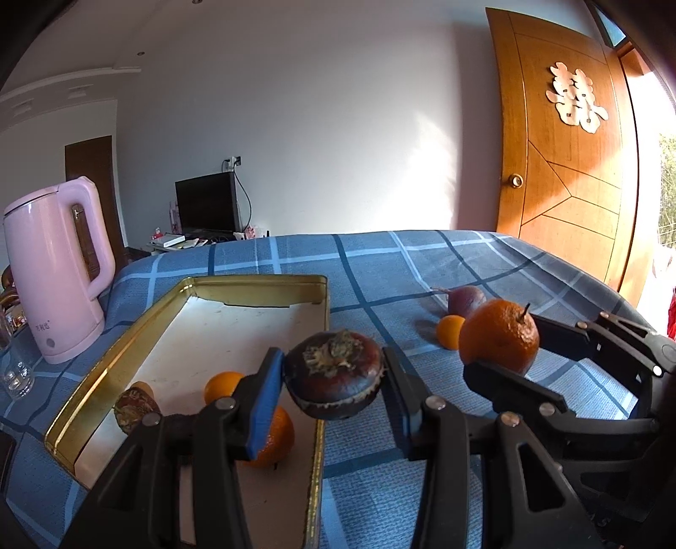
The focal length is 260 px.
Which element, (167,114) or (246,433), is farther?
(167,114)

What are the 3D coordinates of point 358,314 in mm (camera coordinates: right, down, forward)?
(35, 32, 320)

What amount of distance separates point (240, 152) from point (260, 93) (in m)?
0.461

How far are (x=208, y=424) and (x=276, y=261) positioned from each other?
13.32 inches

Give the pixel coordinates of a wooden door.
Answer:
(562,169)

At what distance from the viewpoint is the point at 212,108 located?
153.3cm

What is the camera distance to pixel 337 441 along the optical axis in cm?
16.4

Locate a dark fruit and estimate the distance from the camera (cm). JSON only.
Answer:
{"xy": [133, 408], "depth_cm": 13.2}

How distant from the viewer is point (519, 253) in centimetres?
41.5

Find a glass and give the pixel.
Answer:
(15, 374)

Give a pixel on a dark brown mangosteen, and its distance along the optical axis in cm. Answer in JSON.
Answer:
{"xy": [334, 380], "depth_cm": 9.1}

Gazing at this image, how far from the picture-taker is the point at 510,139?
76.1 cm

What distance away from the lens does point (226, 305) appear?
325 millimetres

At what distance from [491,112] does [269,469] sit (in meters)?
1.421

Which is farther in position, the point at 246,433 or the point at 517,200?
the point at 517,200

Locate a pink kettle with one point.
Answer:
[55, 270]

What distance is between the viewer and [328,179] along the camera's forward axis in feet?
4.574

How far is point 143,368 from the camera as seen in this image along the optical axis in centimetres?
20.7

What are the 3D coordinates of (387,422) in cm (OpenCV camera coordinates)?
(4.4, 10.3, 17.8)

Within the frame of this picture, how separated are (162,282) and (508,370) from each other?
0.429 m

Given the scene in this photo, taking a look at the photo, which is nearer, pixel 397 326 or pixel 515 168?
pixel 397 326

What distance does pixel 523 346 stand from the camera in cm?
9.4

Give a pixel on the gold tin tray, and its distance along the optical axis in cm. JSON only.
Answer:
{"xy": [127, 338], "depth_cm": 19.0}
